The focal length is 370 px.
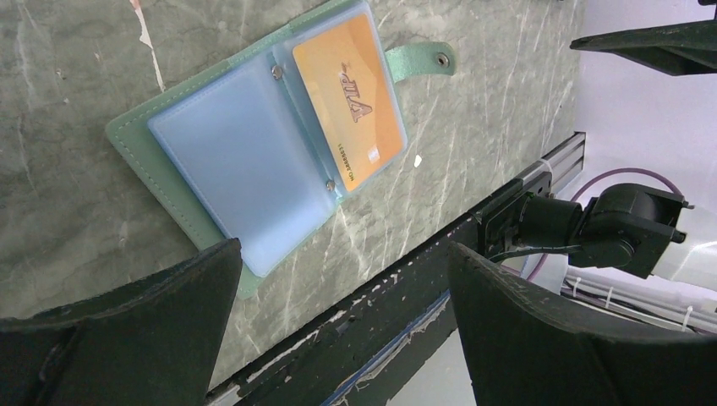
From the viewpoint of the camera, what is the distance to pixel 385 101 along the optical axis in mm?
223

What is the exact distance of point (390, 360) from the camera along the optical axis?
303mm

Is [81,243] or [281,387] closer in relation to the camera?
[81,243]

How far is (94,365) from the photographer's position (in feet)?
0.219

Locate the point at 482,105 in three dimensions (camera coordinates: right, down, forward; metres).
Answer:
(0.119, -0.095, 0.347)

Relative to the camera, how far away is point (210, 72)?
0.162m

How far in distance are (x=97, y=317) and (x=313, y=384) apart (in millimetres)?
202

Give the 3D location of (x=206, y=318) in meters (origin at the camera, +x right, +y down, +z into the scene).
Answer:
(-0.048, 0.036, 0.116)

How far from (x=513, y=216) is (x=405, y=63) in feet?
0.857

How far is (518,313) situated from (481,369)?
33 mm

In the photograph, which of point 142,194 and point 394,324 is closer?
point 142,194

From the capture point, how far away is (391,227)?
11.00 inches

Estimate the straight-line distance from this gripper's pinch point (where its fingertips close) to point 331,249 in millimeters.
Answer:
90

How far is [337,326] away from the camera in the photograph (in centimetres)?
25.4

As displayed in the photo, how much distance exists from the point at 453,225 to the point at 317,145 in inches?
8.14

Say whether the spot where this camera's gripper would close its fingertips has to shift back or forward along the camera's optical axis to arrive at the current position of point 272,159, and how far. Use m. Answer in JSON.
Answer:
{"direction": "forward", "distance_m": 0.032}

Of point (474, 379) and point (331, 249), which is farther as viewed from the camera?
point (331, 249)

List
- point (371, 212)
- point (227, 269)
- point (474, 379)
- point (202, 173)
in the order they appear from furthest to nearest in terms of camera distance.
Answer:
point (371, 212) → point (202, 173) → point (227, 269) → point (474, 379)

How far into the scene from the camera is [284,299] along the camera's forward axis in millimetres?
217

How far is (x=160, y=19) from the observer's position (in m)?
0.145

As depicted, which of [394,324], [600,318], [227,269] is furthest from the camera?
[394,324]

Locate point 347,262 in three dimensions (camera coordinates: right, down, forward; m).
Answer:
(-0.007, 0.039, 0.251)

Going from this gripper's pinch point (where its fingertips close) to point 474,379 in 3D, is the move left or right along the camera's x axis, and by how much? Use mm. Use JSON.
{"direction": "right", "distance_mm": 43}

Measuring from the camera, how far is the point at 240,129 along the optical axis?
0.166 meters

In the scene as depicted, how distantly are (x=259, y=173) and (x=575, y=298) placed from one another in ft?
2.357

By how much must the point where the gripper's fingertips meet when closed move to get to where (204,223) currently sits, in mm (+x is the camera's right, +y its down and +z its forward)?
(-64, -9, 16)

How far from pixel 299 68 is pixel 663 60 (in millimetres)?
207
